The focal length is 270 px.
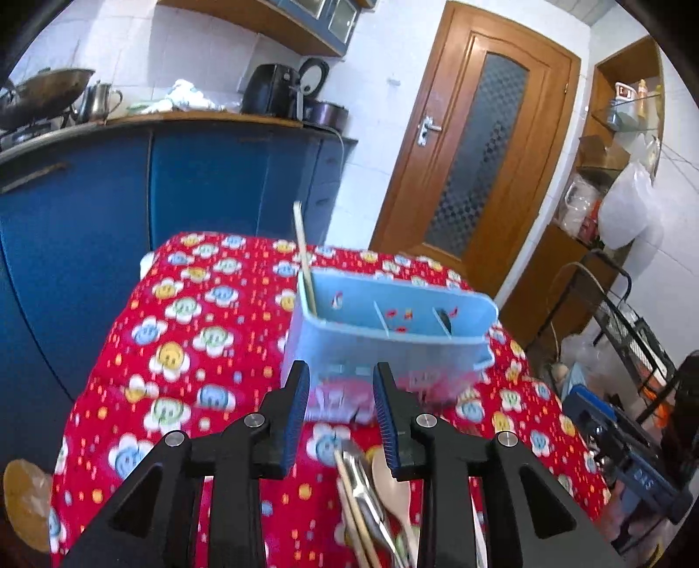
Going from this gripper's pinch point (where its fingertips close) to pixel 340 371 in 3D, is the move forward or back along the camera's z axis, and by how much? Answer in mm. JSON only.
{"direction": "forward", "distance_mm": 43}

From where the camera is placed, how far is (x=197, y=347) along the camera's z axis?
9.13 inches

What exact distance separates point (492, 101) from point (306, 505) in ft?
5.516

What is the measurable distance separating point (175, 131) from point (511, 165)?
1503 millimetres

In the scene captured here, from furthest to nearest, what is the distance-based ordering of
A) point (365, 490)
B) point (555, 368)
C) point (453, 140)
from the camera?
point (453, 140), point (555, 368), point (365, 490)

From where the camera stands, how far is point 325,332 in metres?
0.152

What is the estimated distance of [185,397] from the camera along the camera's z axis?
196 millimetres

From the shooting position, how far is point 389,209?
1.489 m

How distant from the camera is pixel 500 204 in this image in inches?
49.28

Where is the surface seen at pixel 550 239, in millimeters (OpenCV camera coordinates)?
(1050, -307, 1052)

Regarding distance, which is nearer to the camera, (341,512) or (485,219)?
(341,512)

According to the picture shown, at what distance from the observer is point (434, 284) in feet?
1.572

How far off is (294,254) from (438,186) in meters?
1.214

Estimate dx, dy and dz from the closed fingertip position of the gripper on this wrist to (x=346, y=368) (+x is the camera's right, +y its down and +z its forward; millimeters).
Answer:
(2, 10, 42)

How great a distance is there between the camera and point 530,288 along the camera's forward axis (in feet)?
3.879

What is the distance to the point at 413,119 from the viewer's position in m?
1.196

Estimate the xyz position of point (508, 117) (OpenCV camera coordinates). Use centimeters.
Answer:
(88.6, -97.6, 99.9)

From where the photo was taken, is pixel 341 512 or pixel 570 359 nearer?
pixel 341 512

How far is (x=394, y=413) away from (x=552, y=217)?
1532 mm

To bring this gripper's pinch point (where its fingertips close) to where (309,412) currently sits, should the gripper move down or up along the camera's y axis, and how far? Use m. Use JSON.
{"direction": "down", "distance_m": 0.056}

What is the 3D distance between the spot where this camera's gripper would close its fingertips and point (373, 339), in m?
0.036

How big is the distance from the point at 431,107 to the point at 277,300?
55.77 inches

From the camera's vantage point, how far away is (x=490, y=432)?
229 millimetres

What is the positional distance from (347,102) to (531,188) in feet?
3.800

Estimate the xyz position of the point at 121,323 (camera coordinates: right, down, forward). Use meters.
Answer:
(-0.234, 0.026, 0.213)

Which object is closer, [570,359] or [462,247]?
[570,359]

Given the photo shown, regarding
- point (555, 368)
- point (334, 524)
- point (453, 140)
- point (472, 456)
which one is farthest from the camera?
point (453, 140)
